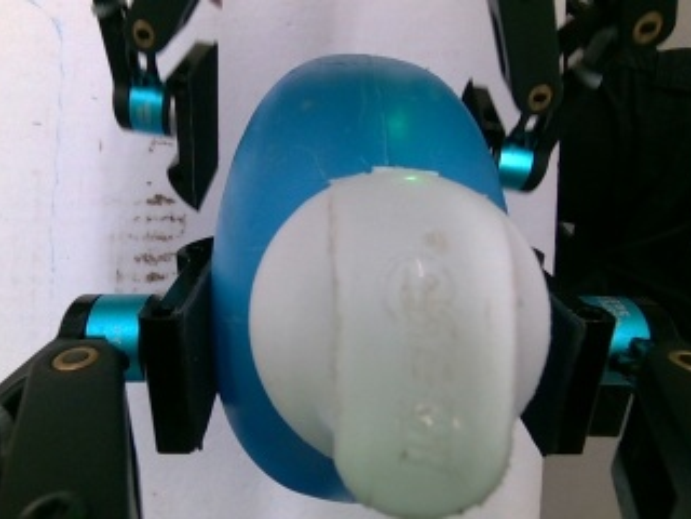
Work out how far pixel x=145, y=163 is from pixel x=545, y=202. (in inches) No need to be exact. 9 in
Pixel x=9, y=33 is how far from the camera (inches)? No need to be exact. 10 in
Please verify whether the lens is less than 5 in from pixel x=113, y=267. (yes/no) No
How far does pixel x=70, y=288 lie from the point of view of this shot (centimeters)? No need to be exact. 26 cm
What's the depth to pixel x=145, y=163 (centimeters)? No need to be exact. 27 cm
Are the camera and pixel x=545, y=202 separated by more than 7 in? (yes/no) Yes
